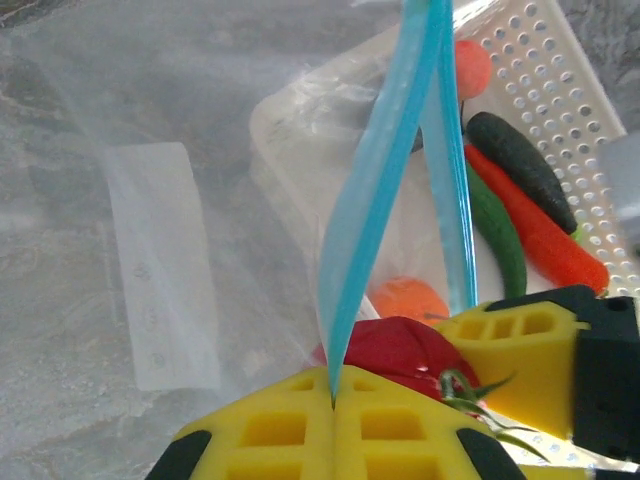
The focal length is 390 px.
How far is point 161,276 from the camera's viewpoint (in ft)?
0.852

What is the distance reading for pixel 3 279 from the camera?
23.1cm

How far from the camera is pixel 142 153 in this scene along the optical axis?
0.261m

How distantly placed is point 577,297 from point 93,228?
0.863ft

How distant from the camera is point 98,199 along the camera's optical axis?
0.251 metres

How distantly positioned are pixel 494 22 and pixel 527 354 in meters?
0.299

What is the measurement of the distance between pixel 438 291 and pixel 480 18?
21.9cm

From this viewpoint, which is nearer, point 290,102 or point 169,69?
point 290,102

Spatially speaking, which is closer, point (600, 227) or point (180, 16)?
point (180, 16)

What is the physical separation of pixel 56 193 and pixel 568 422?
0.290m

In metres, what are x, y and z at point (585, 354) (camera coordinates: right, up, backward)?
(0.079, -0.034, -0.117)

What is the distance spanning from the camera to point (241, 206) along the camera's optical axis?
0.281 m

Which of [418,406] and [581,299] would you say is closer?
[418,406]

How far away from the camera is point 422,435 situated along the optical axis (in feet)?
0.211

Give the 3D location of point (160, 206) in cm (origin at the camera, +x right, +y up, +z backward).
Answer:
(-11.0, 2.3, -26.3)

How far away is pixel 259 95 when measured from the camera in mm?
291

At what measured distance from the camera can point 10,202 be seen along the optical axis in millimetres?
235
